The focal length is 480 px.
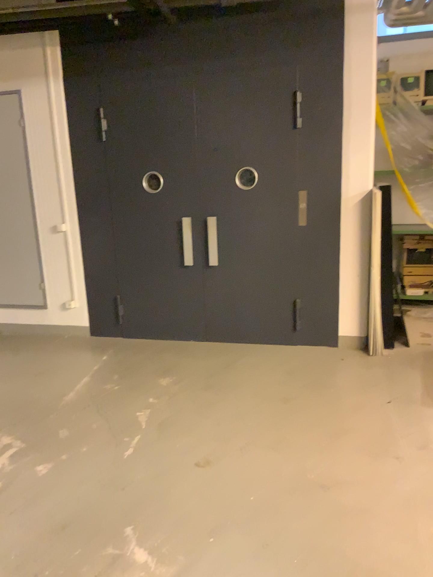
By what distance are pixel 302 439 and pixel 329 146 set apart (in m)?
2.42

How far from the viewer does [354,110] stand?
3.91m

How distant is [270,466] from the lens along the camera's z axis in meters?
2.62

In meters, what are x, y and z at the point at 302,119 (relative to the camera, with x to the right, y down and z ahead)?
(0.73, -1.36, 4.02)

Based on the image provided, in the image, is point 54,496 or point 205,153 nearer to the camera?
point 54,496

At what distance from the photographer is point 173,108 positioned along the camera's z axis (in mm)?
4266

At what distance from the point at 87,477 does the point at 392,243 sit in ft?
10.0

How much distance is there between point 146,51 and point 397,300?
310 centimetres

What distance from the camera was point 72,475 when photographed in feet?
8.53

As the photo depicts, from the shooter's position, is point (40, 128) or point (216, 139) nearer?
point (216, 139)

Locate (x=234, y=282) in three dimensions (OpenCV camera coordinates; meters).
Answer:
(0.18, 0.00, 4.48)

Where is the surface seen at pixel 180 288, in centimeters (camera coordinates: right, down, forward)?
(-34, 6, 462)

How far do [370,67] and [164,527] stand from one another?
3.58 m

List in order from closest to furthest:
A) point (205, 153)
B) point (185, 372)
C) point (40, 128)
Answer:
point (185, 372), point (205, 153), point (40, 128)

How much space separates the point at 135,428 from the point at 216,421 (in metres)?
0.52

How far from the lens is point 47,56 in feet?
14.6

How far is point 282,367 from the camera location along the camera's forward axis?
13.1 ft

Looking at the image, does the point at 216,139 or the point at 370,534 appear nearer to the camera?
the point at 370,534

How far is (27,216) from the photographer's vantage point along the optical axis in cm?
475

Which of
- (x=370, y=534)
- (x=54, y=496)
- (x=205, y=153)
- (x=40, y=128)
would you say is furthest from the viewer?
(x=40, y=128)

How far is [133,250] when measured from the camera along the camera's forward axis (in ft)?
15.3

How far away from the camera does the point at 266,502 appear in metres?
2.32

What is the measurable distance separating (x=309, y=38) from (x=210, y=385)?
289cm
